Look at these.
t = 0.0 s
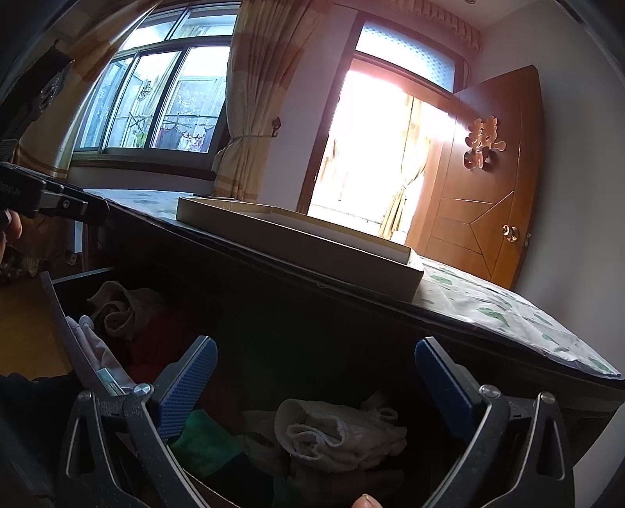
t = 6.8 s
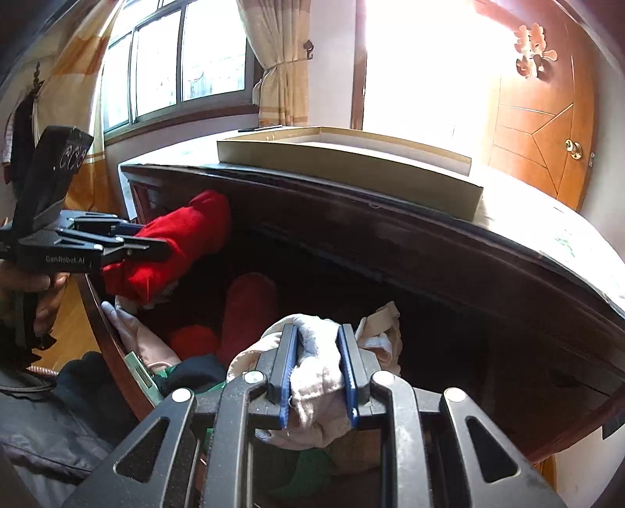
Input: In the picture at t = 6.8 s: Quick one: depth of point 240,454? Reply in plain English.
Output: 4.7 cm, roughly.
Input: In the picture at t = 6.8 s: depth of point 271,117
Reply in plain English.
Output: It's 93.5 cm away.
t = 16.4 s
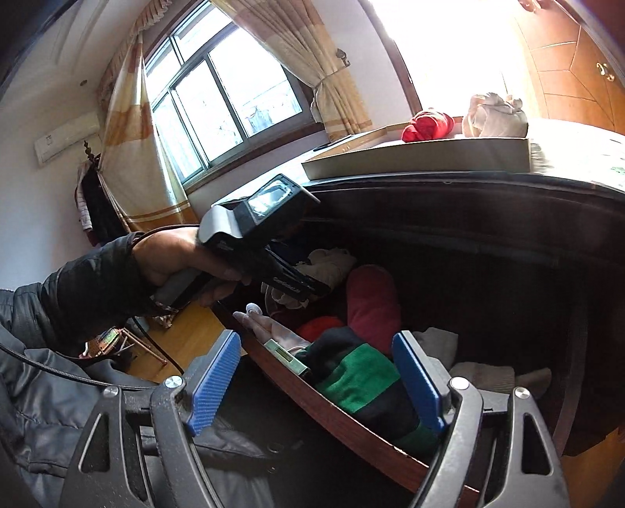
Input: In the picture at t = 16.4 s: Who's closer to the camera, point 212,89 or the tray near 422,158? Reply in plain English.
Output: That's the tray near 422,158.
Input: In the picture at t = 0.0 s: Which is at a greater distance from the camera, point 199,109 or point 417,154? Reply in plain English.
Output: Point 417,154, it's more distant.
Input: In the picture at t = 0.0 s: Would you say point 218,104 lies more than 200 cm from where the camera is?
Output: No
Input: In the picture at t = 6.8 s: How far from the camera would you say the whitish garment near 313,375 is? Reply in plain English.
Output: Maybe 9.1 cm.
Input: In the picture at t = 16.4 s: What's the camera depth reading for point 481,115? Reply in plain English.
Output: 15.6 cm from the camera.
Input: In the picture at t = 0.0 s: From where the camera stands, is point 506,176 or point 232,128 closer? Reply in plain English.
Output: Point 506,176 is in front.
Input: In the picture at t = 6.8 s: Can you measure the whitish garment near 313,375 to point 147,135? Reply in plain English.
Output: I get 169.1 cm.
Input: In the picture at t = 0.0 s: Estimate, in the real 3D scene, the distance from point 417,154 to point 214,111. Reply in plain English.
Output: Estimated: 246.2 cm.
